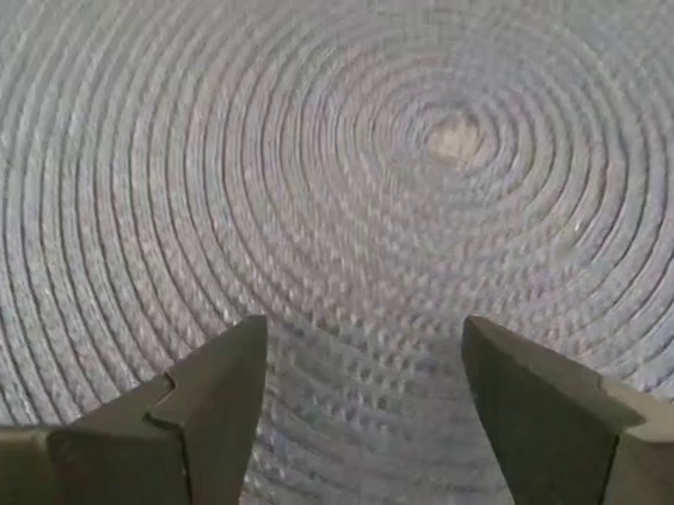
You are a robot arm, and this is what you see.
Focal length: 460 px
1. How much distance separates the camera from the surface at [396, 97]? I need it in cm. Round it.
About 13 centimeters.
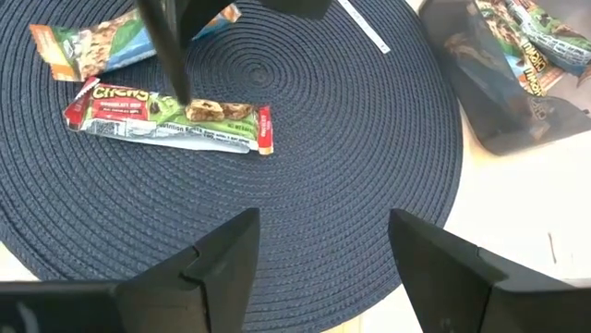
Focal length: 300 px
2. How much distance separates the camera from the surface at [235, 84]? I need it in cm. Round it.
About 23 centimeters.
